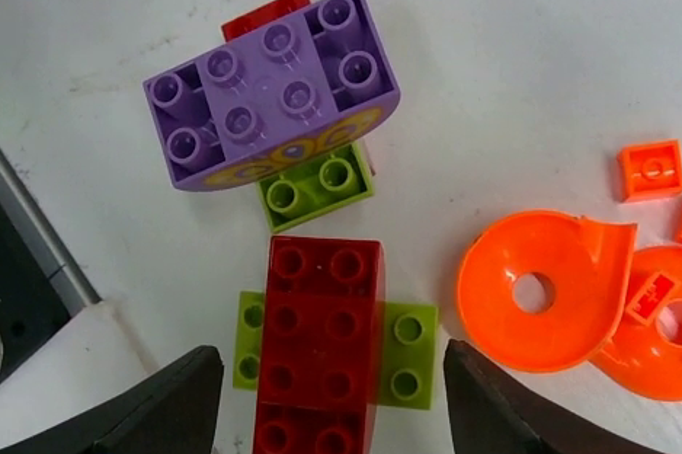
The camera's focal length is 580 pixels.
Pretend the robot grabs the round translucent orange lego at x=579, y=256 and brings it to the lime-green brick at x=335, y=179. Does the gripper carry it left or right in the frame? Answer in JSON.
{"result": "left"}
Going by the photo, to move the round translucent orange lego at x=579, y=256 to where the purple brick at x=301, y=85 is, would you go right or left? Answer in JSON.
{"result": "left"}
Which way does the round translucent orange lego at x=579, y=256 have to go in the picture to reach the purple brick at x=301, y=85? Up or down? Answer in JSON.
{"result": "up"}
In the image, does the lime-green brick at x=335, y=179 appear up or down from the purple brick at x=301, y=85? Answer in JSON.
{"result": "down"}
